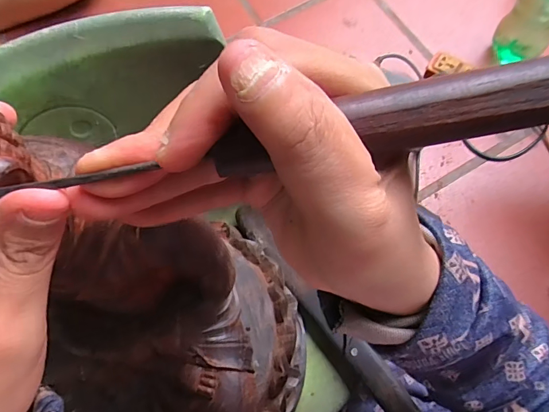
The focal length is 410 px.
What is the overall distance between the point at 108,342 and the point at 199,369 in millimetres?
60

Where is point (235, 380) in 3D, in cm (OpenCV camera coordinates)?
(-2.4, 11.0, 26.1)

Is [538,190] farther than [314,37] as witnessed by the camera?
No

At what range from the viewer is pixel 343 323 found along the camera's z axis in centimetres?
17.7

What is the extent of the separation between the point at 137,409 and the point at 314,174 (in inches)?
10.15

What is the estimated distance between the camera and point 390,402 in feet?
1.202

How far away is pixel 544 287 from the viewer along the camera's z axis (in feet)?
2.170

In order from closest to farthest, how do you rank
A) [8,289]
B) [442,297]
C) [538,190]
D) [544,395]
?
[8,289] → [442,297] → [544,395] → [538,190]

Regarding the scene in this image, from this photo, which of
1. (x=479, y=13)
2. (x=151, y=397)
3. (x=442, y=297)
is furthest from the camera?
(x=479, y=13)

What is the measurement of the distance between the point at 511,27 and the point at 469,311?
748 mm

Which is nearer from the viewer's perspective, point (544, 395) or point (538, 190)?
point (544, 395)

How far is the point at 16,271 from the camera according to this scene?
0.127 m

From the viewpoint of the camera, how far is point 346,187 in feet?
0.348

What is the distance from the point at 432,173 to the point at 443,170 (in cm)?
2.0

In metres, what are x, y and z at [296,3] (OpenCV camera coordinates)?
(0.049, -0.438, 0.888)

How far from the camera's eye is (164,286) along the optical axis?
245 mm

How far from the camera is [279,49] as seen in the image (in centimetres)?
11.1

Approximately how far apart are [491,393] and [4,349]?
0.238 metres

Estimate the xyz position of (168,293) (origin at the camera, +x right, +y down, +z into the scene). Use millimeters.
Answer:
(-63, 52, 247)

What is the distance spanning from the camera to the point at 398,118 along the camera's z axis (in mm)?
112

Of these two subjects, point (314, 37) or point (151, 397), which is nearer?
point (151, 397)

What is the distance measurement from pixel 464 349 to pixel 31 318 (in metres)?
0.180

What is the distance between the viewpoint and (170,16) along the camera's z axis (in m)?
0.293
